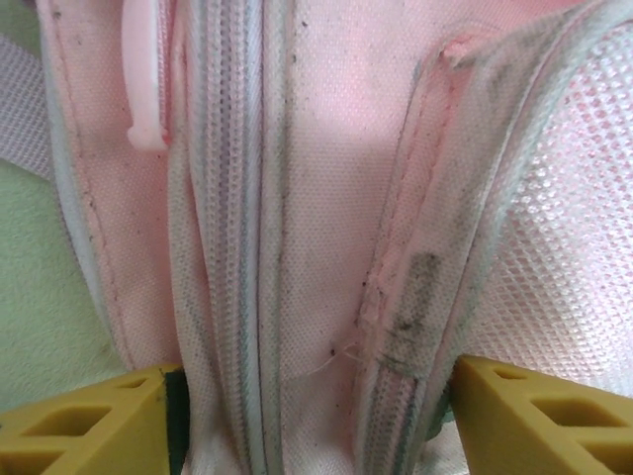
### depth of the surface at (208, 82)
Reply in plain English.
6.6 cm, roughly.

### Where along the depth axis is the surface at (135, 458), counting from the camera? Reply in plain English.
It's roughly 6.8 cm from the lens.

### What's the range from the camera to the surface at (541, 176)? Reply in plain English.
The depth is 6.9 cm.

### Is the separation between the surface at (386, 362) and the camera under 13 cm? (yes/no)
yes

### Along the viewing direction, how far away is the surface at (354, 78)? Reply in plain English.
That's 7.6 cm.

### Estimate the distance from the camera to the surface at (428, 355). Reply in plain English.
7.8 cm.

